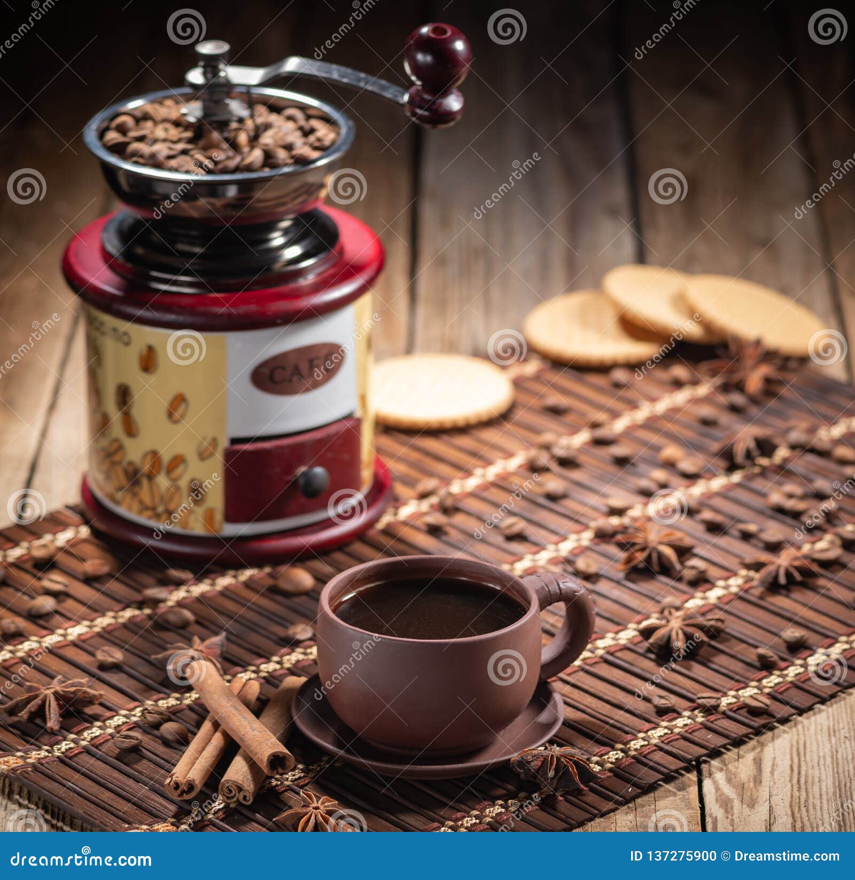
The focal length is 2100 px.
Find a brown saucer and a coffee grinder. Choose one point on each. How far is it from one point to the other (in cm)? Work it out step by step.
Brown saucer: pixel (426, 767), depth ≈ 65.3 cm
Coffee grinder: pixel (239, 323), depth ≈ 75.0 cm
Difference across the image ≈ 15.9 cm
Depth difference = 75.0 − 65.3 = 9.7 cm
Total distance = √(difference across the image² + depth difference²) = √(15.9² + 9.7²) = 18.6 cm
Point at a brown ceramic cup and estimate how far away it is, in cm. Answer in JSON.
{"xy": [444, 669], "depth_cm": 63.9}
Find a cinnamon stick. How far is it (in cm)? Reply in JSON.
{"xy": [243, 764], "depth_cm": 66.2}
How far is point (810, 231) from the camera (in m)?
1.07
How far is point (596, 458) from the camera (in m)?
0.87
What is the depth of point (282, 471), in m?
0.78
